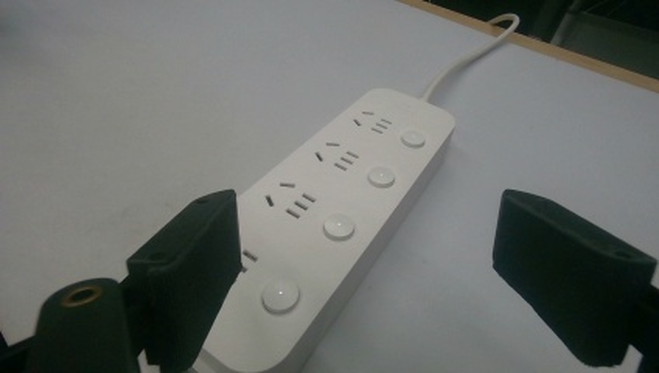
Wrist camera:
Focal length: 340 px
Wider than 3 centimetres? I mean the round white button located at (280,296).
No

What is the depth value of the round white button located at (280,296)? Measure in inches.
5.2 inches

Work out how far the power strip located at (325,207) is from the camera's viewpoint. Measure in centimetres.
16.8 centimetres

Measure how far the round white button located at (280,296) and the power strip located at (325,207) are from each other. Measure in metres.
0.051 metres

